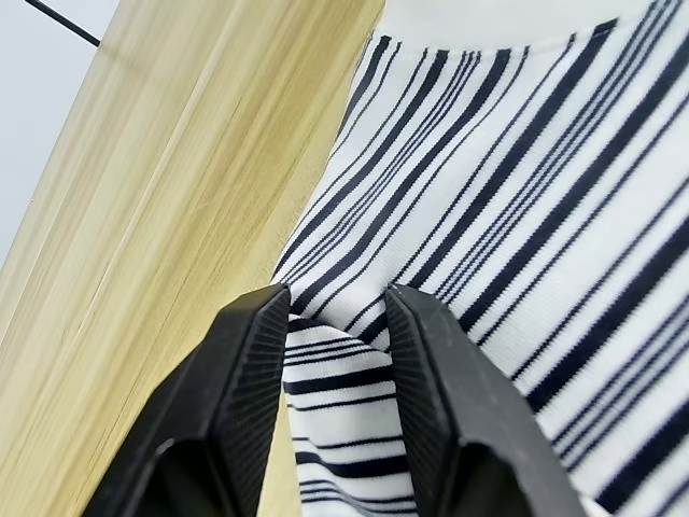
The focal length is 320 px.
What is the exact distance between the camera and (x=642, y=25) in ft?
0.25

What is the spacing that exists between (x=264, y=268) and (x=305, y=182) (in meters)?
0.04

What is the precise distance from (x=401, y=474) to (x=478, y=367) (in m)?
0.04

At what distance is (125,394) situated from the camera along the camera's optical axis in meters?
0.17

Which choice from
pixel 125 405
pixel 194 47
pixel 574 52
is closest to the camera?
pixel 574 52

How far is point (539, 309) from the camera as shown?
0.245 feet

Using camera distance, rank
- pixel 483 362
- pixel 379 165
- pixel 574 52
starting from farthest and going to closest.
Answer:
pixel 379 165 > pixel 574 52 > pixel 483 362

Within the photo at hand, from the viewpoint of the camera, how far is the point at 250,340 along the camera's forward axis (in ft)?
0.22

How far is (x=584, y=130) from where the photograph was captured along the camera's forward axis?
7.8 centimetres

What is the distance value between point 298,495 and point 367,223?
8.7 centimetres

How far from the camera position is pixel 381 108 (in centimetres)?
12.0

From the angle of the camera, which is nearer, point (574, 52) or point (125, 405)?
point (574, 52)

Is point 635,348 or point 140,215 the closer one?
point 635,348

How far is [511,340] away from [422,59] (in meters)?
0.10

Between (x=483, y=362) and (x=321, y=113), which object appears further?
(x=321, y=113)

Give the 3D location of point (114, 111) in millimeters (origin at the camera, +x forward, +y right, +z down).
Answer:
(323, -231, -164)

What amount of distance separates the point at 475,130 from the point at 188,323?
5.66 inches

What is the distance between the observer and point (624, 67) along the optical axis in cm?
7.6

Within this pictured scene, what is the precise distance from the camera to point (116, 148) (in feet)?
0.95

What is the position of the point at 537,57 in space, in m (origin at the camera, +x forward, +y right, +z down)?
(0.089, 0.052, -0.060)

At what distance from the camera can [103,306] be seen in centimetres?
22.0

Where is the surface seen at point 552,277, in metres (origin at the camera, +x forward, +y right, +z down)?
(0.075, 0.047, 0.000)

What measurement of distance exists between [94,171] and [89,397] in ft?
0.75
